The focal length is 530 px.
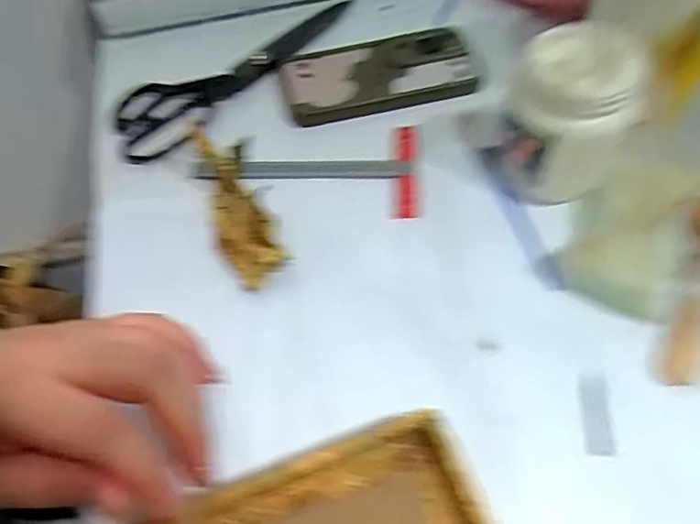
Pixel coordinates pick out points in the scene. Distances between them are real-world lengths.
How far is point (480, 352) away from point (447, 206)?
11.3 centimetres

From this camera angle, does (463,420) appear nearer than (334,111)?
Yes

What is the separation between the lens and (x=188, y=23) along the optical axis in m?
0.518

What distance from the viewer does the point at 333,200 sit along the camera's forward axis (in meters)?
0.393

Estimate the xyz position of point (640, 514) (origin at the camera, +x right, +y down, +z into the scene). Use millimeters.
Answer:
(146, 126, 267)

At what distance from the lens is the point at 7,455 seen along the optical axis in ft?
0.668

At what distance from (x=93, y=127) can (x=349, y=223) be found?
222 mm

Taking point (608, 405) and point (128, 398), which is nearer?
point (128, 398)

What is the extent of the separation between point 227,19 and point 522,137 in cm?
33.8

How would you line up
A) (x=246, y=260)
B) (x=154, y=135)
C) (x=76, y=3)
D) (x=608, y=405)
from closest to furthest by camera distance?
(x=608, y=405) < (x=246, y=260) < (x=154, y=135) < (x=76, y=3)

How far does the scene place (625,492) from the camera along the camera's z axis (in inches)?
10.70

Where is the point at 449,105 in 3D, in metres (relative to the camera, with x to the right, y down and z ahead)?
(0.080, -0.126, 0.432)

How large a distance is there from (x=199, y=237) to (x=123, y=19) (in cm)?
26.9

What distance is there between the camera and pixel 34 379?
0.207 m

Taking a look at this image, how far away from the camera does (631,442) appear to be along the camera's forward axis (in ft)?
0.919

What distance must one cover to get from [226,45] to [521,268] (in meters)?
0.407

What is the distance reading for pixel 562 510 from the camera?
27.8 cm

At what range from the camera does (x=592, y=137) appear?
0.322 m

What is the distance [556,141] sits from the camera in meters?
0.322

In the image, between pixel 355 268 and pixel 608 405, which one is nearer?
pixel 608 405

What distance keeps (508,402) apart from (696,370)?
0.106 m

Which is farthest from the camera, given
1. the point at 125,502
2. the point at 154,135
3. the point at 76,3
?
the point at 76,3

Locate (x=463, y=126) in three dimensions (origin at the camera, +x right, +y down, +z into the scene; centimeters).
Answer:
(8.9, -10.6, 41.9)
